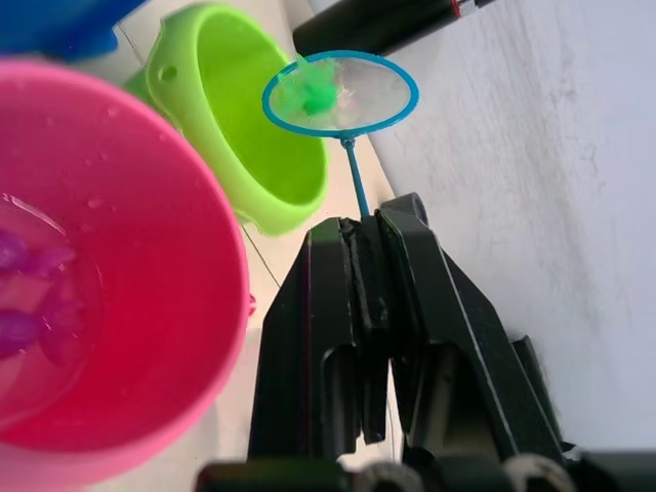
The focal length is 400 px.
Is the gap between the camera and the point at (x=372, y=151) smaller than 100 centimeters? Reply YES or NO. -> YES.
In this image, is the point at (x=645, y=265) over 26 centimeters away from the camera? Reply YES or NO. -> YES.
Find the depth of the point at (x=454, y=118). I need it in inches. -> Approx. 22 inches.
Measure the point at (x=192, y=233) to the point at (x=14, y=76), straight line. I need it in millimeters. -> Approx. 78 millimeters.
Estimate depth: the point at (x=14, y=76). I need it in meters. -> Approx. 0.10 meters.
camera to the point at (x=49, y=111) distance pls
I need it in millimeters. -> Approx. 123 millimeters.
